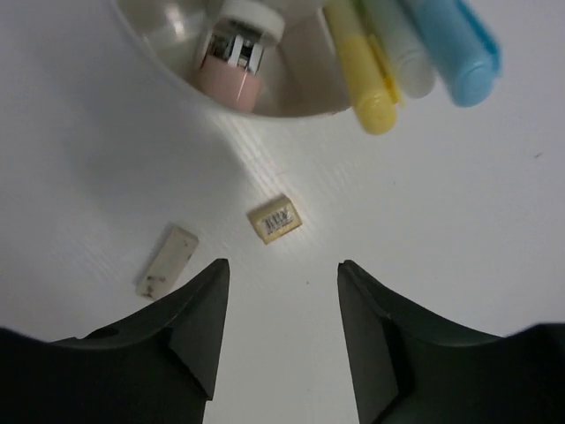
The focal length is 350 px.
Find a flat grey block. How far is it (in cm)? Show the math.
Pixel: (167, 260)
Edge pixels: (147, 297), (188, 232)
Span in pixels = √((188 − 147)² + (297 − 232)²) = 77 px
Physical span ≈ 5.4 cm
Distance = focal length × physical span ÷ span in pixels = 350 × 5.4 ÷ 77 = 24.5 cm
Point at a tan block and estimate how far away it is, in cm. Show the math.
Pixel: (274, 219)
Edge pixels: (254, 230), (294, 207)
Span in pixels = √((294 − 254)² + (230 − 207)²) = 46 px
Physical span ≈ 3.4 cm
Distance = focal length × physical span ÷ span in pixels = 350 × 3.4 ÷ 46 = 25.9 cm
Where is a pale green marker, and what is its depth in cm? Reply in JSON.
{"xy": [402, 49], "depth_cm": 13.3}
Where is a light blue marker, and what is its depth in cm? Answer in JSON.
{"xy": [455, 40], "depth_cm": 12.1}
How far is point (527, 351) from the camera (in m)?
0.039
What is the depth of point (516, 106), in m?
0.297
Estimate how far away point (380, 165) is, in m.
0.277
